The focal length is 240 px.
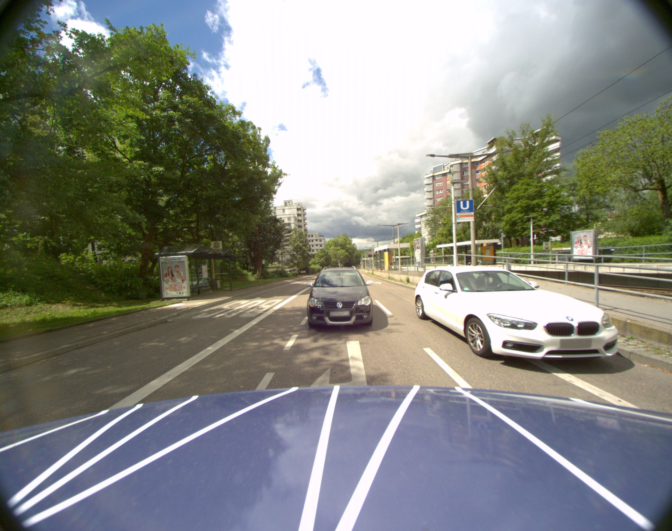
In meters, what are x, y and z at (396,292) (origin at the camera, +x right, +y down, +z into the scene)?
(3.37, 1.42, 13.52)

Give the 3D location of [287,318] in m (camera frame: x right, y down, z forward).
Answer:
(-1.64, 1.67, 7.81)

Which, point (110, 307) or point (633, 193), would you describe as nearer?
point (110, 307)

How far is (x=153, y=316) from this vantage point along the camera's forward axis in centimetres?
831

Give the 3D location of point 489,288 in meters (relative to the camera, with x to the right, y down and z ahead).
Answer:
(3.47, 0.46, 5.38)

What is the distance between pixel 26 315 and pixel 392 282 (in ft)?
66.1

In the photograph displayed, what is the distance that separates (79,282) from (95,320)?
25.8ft

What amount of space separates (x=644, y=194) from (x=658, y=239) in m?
15.8

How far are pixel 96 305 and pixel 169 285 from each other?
149 inches

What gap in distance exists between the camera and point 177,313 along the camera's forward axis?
28.8ft

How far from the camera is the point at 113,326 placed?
699 cm

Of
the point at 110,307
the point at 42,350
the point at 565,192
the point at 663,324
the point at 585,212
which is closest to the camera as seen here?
the point at 663,324

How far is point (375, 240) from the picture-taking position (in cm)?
7756

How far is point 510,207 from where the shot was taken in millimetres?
42348

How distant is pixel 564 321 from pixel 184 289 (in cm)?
1335

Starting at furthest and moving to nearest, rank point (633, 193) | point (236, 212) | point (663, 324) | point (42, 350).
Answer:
point (633, 193), point (236, 212), point (42, 350), point (663, 324)

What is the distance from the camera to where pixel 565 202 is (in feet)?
129

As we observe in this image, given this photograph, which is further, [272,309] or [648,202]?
[648,202]

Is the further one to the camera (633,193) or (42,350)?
(633,193)

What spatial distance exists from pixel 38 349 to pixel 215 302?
20.2 feet

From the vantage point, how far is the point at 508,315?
11.4 ft

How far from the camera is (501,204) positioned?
45.3m

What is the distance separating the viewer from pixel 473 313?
3.91 meters
